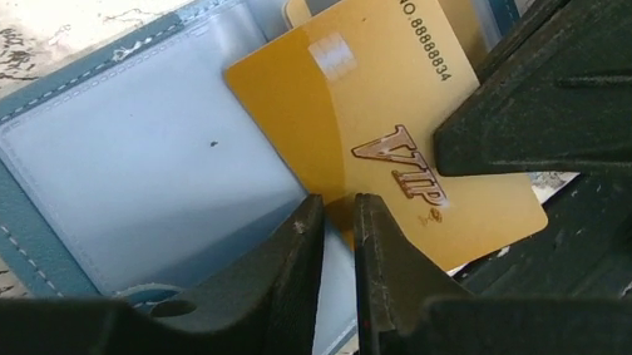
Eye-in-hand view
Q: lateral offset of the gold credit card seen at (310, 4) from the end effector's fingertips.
From here, 0.007 m left.
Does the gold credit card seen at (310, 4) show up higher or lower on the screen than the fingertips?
The gold credit card seen at (310, 4) is higher in the picture.
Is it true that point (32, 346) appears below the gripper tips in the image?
Yes.
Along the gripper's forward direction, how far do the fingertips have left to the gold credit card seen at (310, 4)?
Roughly 0.035 m ahead of the tips.
